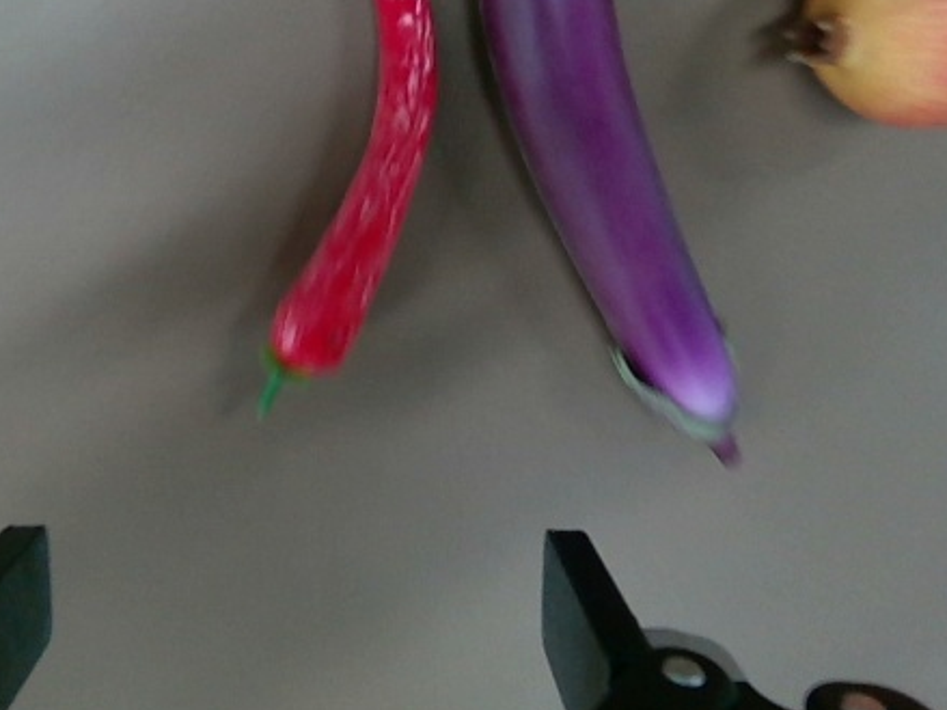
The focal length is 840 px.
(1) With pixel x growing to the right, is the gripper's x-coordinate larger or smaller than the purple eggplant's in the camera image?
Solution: smaller
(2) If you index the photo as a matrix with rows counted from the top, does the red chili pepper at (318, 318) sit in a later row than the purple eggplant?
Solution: yes
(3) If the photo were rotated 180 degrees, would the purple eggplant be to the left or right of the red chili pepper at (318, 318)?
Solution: left
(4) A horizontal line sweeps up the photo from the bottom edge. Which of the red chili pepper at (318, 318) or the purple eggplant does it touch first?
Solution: the red chili pepper
